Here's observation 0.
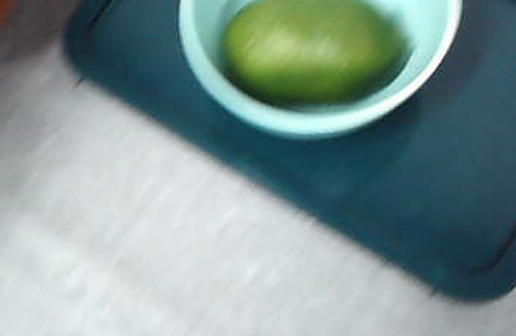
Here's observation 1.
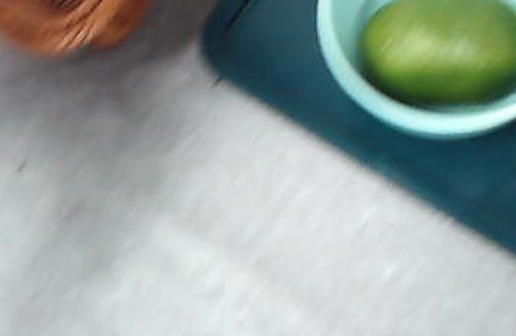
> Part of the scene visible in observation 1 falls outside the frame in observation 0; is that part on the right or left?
left
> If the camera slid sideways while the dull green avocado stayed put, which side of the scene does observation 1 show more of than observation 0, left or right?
left
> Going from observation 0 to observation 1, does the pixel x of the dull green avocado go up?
yes
